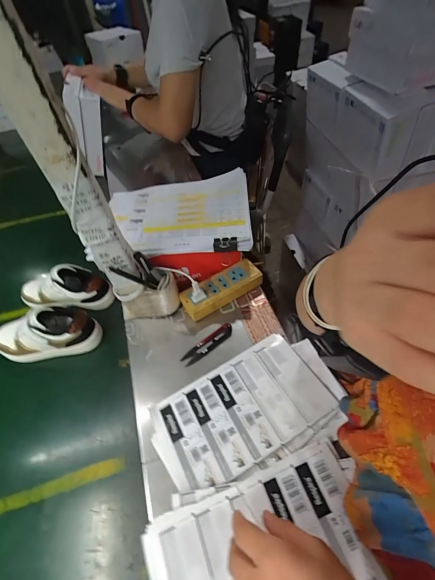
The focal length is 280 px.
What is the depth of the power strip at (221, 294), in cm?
53.9
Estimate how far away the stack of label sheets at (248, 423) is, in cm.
40.8
